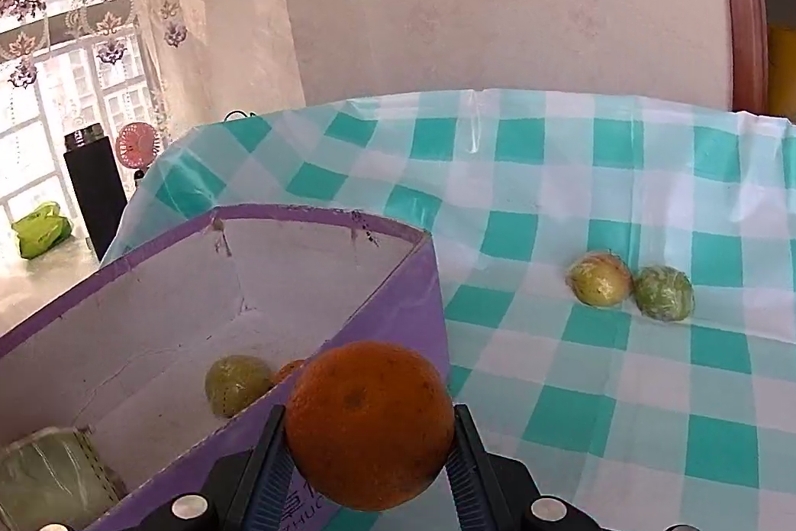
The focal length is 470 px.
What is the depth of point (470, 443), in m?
0.10
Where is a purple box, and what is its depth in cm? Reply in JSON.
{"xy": [279, 284], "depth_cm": 44.3}
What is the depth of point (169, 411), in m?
0.37
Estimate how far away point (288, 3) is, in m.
0.78
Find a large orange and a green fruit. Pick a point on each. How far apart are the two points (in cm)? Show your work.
Large orange: at (368, 412), depth ≈ 10.1 cm
Green fruit: at (661, 288), depth ≈ 35.6 cm
Gap across the image ≈ 25.9 cm
Depth gap = 35.6 − 10.1 = 25.5 cm
Total distance = √(gap across the image² + depth gap²) = √(25.9² + 25.5²) = 36.3 cm
